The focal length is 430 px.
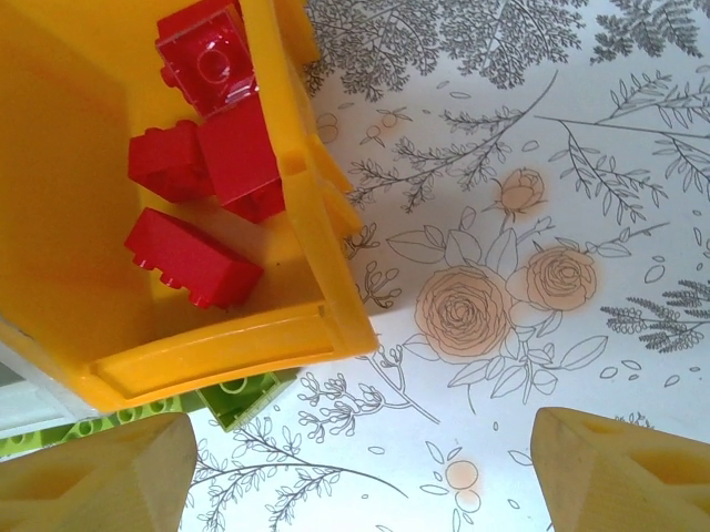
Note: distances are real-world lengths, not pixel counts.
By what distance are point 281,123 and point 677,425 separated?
17.6 centimetres

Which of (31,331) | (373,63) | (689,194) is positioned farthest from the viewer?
(373,63)

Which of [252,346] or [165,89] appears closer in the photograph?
[252,346]

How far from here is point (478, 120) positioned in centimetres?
19.1

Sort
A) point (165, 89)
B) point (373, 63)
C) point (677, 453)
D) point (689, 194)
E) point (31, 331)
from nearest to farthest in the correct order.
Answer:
point (677, 453), point (31, 331), point (689, 194), point (373, 63), point (165, 89)

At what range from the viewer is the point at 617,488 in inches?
2.56

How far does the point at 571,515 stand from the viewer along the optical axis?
0.078 metres

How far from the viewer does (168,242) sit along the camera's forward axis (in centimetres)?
17.8

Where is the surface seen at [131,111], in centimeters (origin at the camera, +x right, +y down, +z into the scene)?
(-12.1, -8.2, 22.8)

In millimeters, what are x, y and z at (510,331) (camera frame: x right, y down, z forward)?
(62, 27, 176)

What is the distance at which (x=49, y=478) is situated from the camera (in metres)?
0.071

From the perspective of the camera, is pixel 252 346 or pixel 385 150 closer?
pixel 252 346

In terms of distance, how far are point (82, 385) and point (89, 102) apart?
0.131m

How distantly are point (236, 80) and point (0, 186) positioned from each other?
95mm

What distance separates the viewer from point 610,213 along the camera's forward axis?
17.3cm

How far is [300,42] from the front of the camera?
0.645 feet

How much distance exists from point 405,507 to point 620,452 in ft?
0.425

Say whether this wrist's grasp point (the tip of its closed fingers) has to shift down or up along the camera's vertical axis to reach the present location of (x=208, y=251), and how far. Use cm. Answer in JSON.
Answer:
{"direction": "up", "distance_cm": 4.1}

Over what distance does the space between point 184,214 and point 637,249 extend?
7.96 inches

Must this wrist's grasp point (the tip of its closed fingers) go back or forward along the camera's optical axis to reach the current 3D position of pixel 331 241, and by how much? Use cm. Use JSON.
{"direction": "forward", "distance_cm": 3.3}

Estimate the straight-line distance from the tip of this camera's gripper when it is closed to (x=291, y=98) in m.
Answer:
0.093

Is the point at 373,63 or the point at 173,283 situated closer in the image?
the point at 173,283

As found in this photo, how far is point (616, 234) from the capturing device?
0.172 m

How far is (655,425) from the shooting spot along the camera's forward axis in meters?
0.160

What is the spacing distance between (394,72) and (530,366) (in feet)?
0.473

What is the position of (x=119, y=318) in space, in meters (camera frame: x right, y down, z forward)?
(-0.103, 0.023, 0.186)

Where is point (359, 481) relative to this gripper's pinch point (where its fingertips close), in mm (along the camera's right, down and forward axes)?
(0, 56, 89)
